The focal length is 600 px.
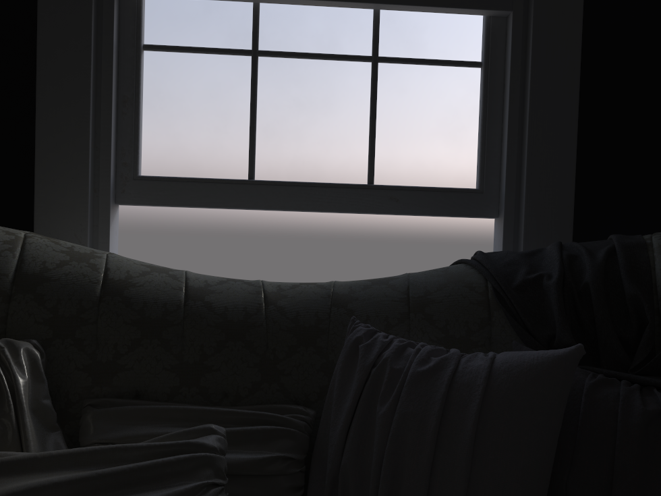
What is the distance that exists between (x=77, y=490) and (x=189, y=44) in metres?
1.58

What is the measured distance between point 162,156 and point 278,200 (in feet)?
1.43

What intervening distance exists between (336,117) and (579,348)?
4.12 feet

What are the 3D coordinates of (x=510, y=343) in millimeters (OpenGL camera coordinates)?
(449, -237, -1486)

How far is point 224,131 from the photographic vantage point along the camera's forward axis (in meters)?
2.14

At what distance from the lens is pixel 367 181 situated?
2159 mm

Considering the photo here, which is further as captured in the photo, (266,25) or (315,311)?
(266,25)

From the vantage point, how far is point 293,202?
6.96 feet

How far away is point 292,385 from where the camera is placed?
1475mm

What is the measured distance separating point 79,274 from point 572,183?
1618 millimetres

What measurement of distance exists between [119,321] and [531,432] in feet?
3.22

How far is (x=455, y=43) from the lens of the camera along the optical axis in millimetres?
2176

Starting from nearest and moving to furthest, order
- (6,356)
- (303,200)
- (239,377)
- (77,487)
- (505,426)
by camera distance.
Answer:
(77,487), (505,426), (6,356), (239,377), (303,200)

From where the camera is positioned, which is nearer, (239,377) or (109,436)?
(109,436)

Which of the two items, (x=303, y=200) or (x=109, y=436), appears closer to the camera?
(x=109, y=436)

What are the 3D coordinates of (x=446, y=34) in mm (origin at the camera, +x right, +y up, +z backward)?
(417, 771, -2174)

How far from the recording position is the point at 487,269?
63.6 inches

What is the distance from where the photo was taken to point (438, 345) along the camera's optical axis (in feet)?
4.91

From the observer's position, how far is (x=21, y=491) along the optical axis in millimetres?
994

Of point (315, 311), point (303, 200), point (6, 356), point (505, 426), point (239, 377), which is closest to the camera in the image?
point (505, 426)

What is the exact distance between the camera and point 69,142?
200 centimetres

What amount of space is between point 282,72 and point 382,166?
49cm

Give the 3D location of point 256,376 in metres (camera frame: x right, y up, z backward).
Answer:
(-0.18, -0.32, -1.47)
